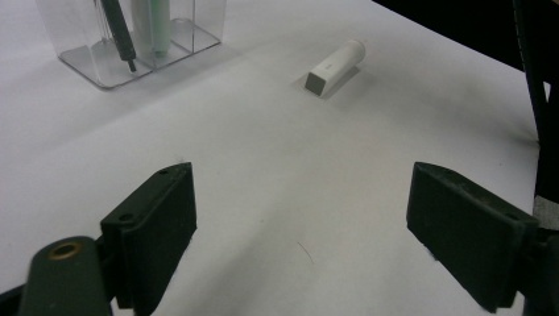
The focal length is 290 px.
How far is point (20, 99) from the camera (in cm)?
18.1
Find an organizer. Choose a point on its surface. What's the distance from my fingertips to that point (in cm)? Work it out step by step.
Where the fingertips would meet: pixel (305, 174), depth ≈ 11.2 cm
Organizer: pixel (173, 28), depth ≈ 21.8 cm
Forward = object depth - fingertip depth = 21.8 - 11.2 = 10.6 cm
Right of the fingertips ≈ -9.1 cm
Down from the fingertips ≈ -10.6 cm
Distance = sqrt(forward^2 + right^2 + down^2) = sqrt(10.6^2 + (-9.1)^2 + (-10.6)^2) = 17.5 cm
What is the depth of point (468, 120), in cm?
29.5
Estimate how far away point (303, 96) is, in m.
0.25
